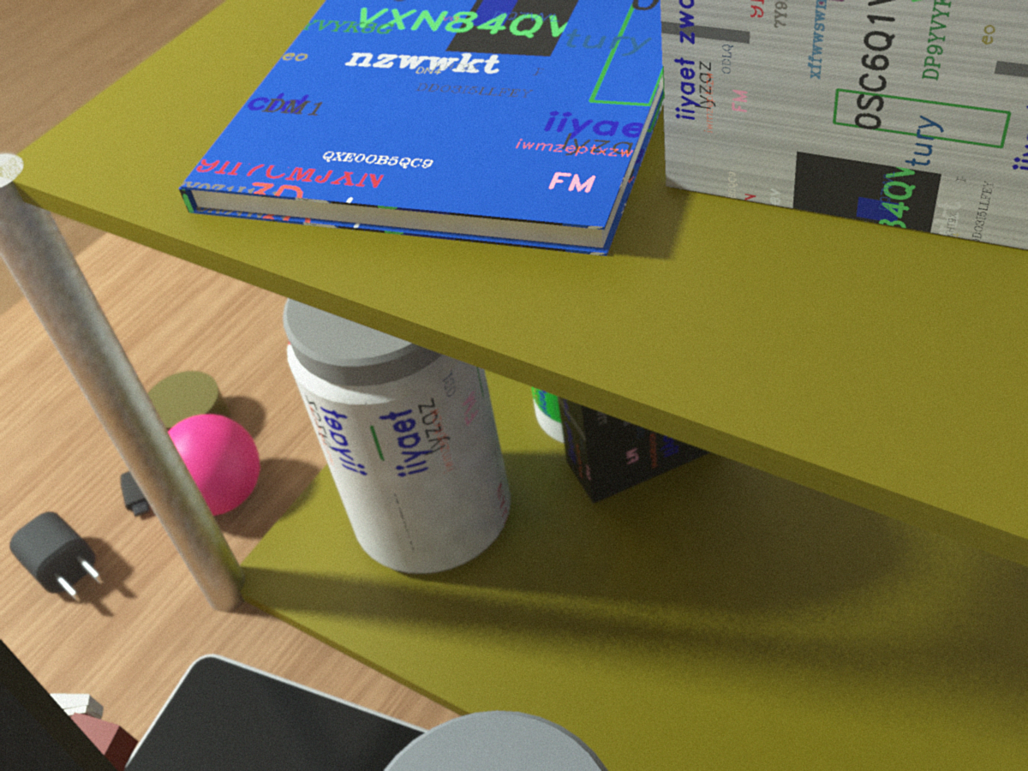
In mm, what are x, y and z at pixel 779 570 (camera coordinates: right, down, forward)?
(118, 82, 497)

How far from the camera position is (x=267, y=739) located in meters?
0.47

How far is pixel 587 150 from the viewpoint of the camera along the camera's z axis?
30.9 centimetres

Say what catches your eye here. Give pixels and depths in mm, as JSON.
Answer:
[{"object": "ball", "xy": [218, 459], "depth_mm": 537}, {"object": "plug", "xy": [53, 552], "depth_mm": 532}]

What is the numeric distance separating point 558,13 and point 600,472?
22.7 centimetres

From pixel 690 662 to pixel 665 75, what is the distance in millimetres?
274

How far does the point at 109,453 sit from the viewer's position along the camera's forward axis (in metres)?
0.61

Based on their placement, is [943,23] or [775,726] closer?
[943,23]

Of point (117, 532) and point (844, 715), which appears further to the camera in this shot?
point (117, 532)

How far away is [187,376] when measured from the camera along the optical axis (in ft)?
2.00

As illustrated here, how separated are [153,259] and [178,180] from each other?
0.40 meters

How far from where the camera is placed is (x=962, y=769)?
427 millimetres

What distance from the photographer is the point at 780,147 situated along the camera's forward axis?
0.28 metres

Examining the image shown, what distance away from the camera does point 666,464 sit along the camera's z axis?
53.7cm

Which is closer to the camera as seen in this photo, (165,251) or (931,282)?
(931,282)

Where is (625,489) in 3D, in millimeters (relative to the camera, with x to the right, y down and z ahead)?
(54, 50, 537)

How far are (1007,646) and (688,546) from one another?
13.8cm

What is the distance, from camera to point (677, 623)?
0.48m
